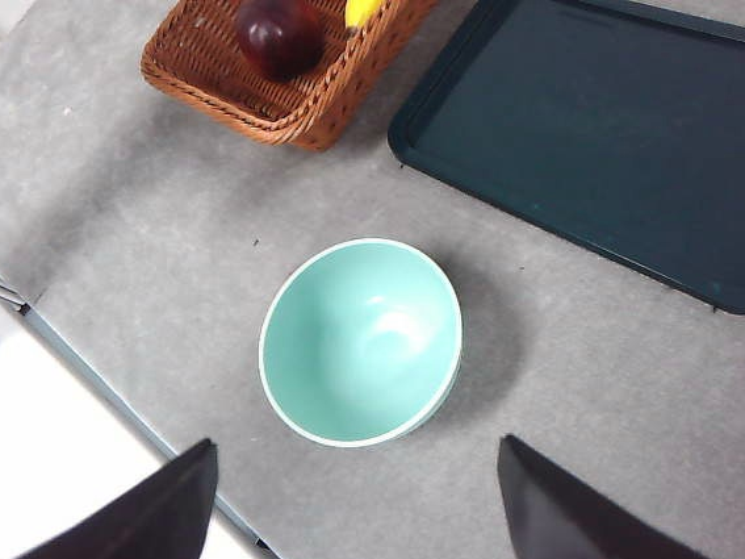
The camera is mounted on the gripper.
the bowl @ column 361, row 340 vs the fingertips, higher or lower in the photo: higher
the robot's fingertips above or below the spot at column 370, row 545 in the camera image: above
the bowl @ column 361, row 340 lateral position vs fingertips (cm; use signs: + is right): +0.3
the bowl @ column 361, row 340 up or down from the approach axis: down
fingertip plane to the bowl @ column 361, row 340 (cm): 24.3
